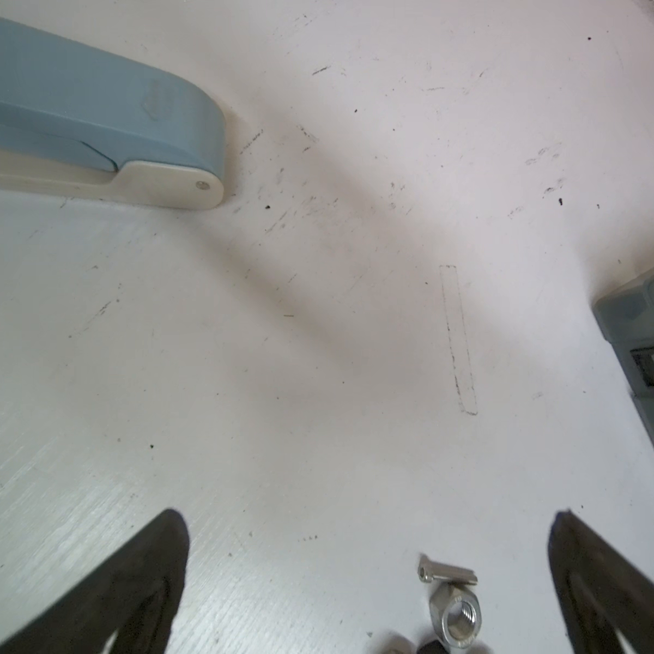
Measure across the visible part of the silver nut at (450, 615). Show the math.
Physical size ~ 2.6 cm
Edge pixels: (431, 615), (480, 615)
Size in the image = 480 - 431 = 49 px
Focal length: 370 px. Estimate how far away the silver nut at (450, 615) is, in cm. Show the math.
Distance = focal length * physical size / size in the image = 370 * 2.6 / 49 = 19.6 cm
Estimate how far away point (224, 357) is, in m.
0.187
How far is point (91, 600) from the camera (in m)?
0.065
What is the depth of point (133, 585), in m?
0.074
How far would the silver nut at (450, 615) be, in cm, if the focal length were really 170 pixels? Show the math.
Distance = focal length * physical size / size in the image = 170 * 2.6 / 49 = 9.0 cm
